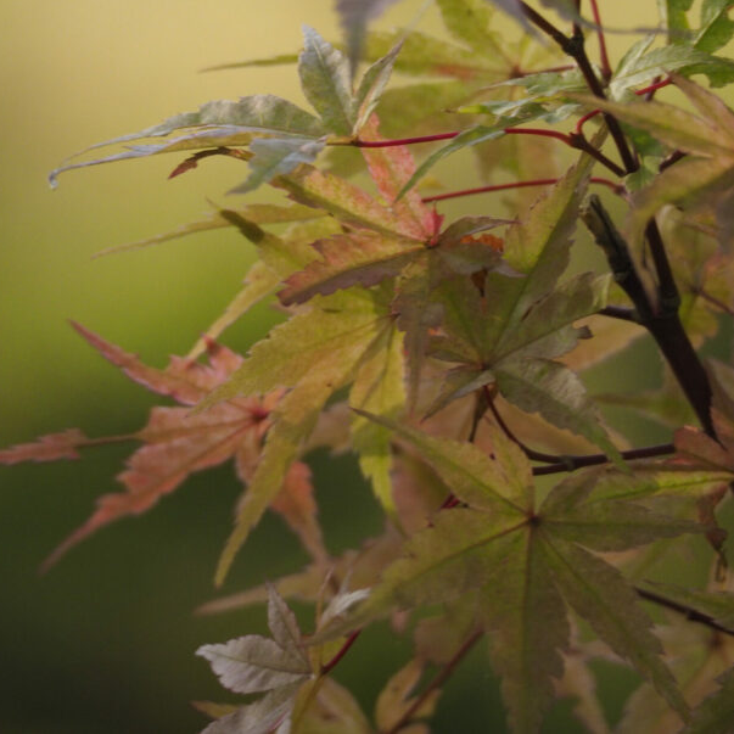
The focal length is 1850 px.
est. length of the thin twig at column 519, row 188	3.9 centimetres
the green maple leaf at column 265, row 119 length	6.1 centimetres
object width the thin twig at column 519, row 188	0.1 centimetres
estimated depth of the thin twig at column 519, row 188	39.3 centimetres
